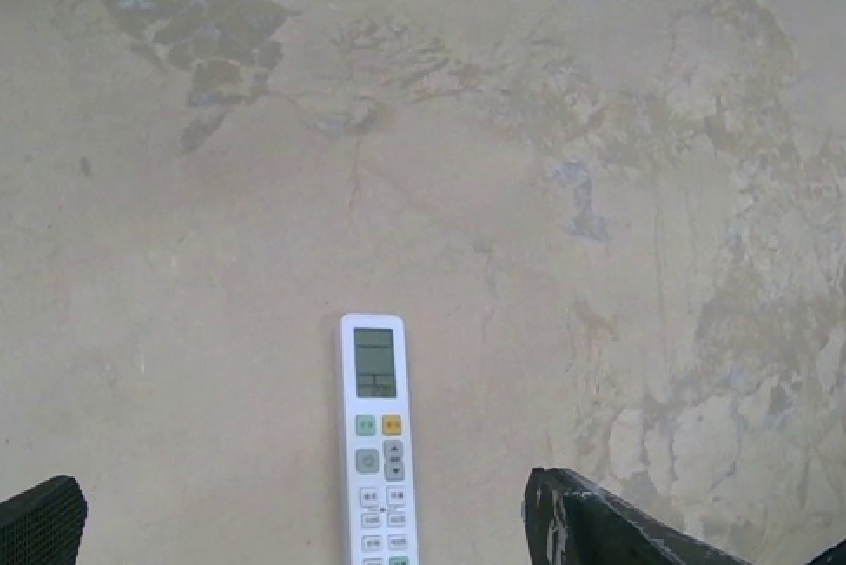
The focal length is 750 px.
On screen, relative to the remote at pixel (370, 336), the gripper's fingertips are lower.
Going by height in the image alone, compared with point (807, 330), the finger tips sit lower.
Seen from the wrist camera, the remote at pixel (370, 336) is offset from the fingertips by 0.7 inches right.
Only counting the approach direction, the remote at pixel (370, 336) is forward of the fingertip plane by 7.5 inches.
